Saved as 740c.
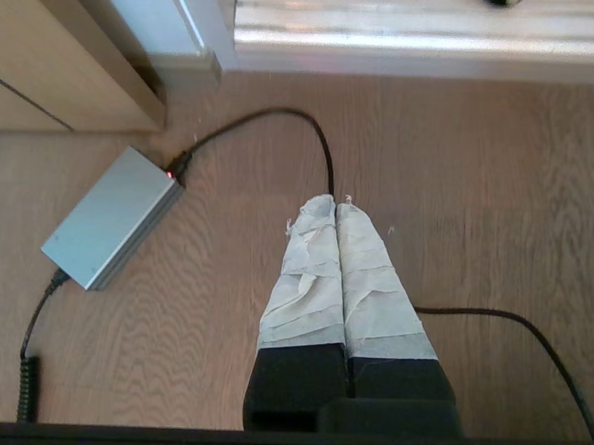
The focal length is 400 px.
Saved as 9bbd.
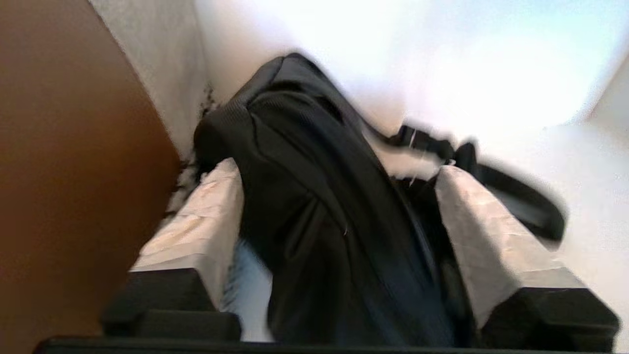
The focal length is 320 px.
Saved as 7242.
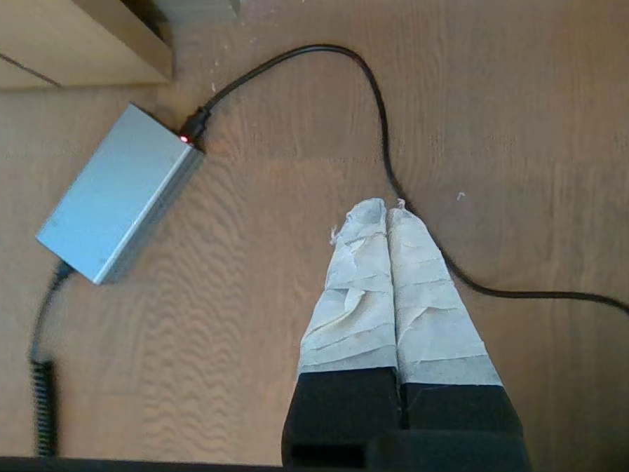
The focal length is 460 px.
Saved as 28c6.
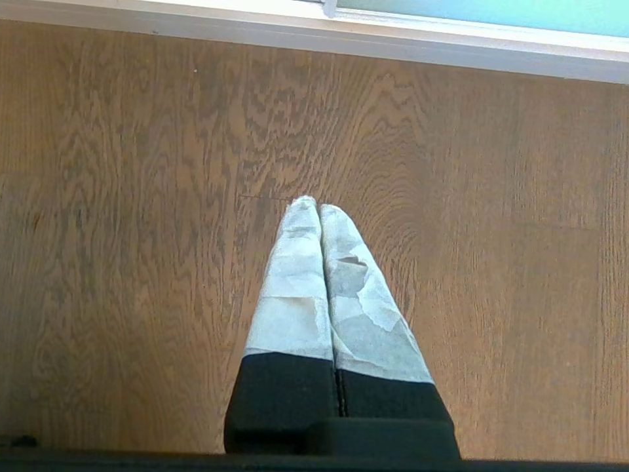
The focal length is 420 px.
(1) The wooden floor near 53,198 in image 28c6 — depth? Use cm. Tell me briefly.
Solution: The distance between the lens and the wooden floor near 53,198 in image 28c6 is 57.4 cm.
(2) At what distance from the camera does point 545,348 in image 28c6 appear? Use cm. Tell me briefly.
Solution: Looking through the camera, point 545,348 in image 28c6 is about 64.7 cm away.
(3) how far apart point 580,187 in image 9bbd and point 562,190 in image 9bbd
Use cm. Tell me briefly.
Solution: Going straight from point 580,187 in image 9bbd to point 562,190 in image 9bbd covers 2.8 cm.
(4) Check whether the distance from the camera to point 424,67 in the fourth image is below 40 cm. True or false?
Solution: False
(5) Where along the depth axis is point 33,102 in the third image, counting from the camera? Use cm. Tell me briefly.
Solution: The distance from the camera to point 33,102 in the third image is 67.3 cm.
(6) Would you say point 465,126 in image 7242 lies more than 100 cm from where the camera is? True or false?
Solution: False
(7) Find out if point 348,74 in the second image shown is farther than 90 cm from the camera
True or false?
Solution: False
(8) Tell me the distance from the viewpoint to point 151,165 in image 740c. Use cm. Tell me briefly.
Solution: Measured from the camera, point 151,165 in image 740c is 63.2 cm away.
